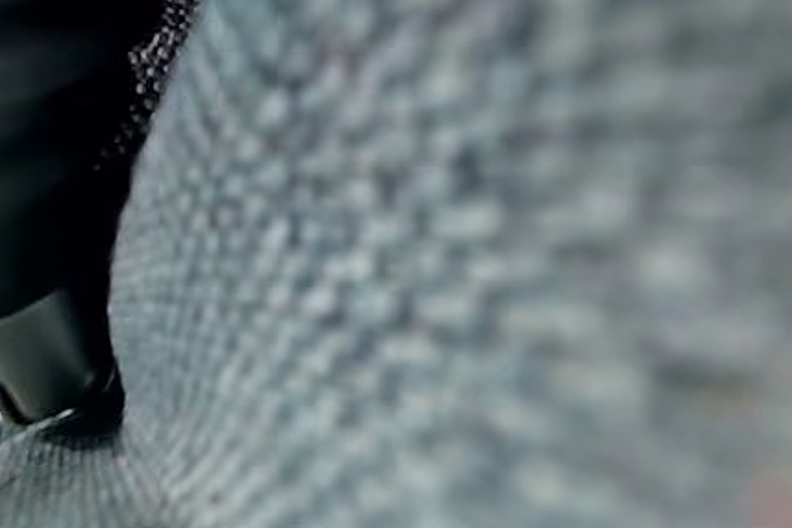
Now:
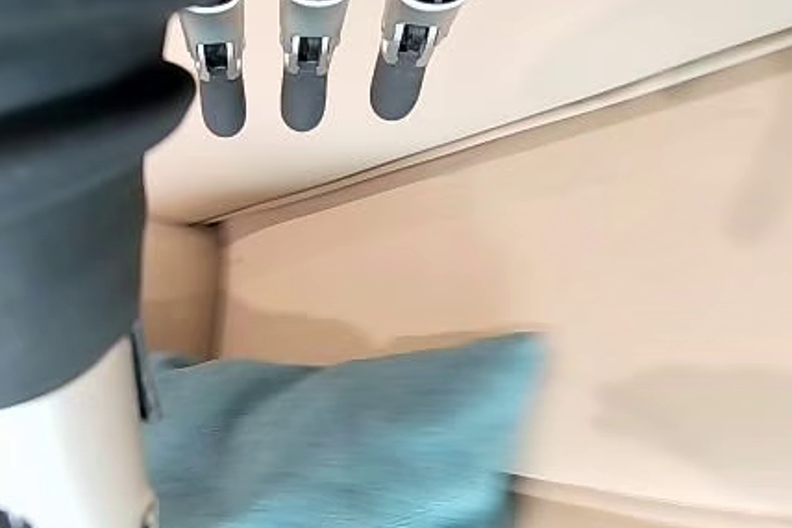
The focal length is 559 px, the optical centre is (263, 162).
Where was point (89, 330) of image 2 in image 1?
on the gripper
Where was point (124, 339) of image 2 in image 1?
on the gripper
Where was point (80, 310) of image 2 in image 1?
on the gripper
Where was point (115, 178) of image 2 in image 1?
on the gripper
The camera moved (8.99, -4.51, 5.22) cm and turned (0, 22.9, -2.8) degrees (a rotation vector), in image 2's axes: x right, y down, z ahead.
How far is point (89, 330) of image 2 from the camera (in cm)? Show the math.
Same point in image 1: it moves with the camera, so can't triangulate
Depth ≈ 7.1 cm
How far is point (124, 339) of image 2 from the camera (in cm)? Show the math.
Same point in image 1: it moves with the camera, so can't triangulate
Depth ≈ 7.9 cm
